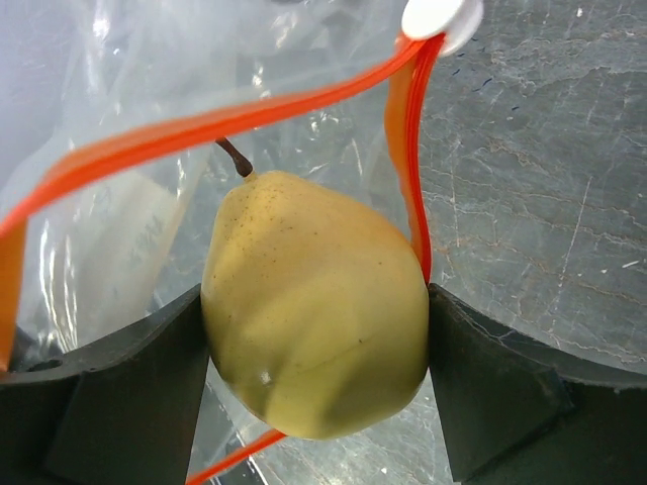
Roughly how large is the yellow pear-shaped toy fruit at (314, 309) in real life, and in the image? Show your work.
True span ≈ 7.5 cm
Opposite edges: (312, 438), (317, 185)
Span in the image = sqrt((317 - 312)^2 + (438 - 185)^2) = 253 px
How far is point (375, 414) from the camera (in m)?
0.12
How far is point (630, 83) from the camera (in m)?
0.23
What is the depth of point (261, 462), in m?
0.41
